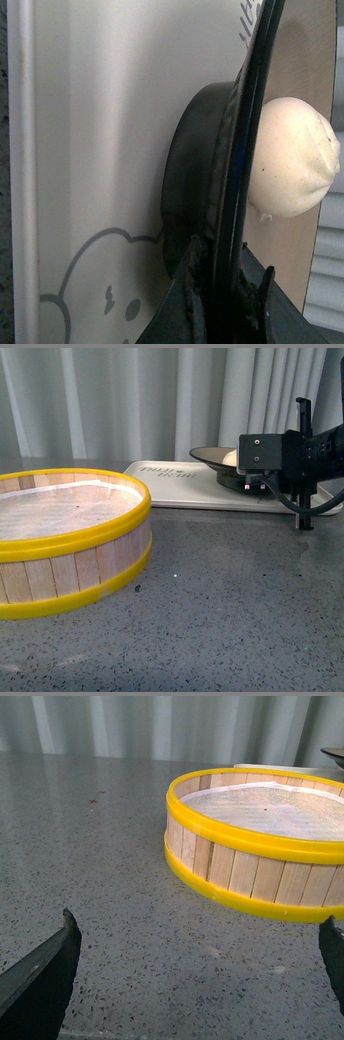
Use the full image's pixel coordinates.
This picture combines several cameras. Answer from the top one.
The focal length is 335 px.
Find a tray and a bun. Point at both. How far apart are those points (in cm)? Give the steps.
Tray: at (103, 91), depth ~ 11.8 cm
Bun: at (292, 162), depth ~ 13.7 cm
Difference in the image plane ~ 7.8 cm
Depth difference = 13.7 - 11.8 = 1.9 cm
Distance = sqrt(difference in the image plane**2 + depth difference**2) = sqrt(7.8**2 + 1.9**2) = 8.0 cm
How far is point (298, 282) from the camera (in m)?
0.25
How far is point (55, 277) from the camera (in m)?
0.10
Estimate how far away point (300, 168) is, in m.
0.14
